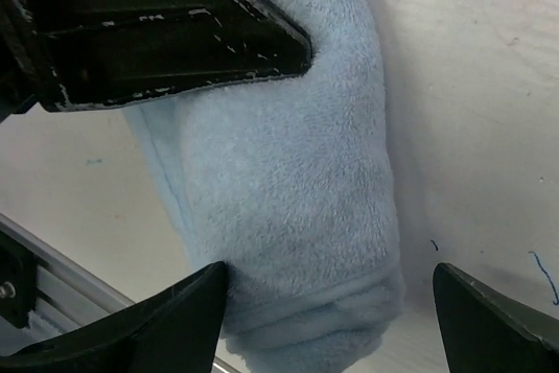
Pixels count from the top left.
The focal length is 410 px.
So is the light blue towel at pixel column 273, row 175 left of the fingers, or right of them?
left
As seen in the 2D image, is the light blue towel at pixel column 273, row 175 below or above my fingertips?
above
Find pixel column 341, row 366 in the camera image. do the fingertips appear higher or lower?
higher
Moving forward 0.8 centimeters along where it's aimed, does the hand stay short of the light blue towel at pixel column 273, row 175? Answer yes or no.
yes
